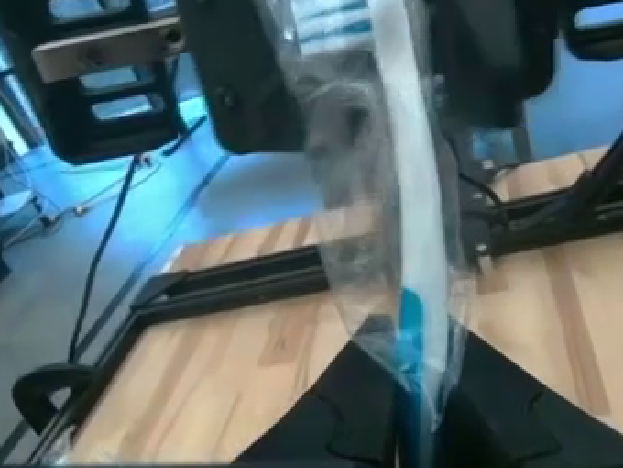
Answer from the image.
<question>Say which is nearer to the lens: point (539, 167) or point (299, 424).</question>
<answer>point (299, 424)</answer>
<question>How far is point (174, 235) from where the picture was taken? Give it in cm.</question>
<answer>320.4</answer>
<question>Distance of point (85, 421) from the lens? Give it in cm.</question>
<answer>61.5</answer>
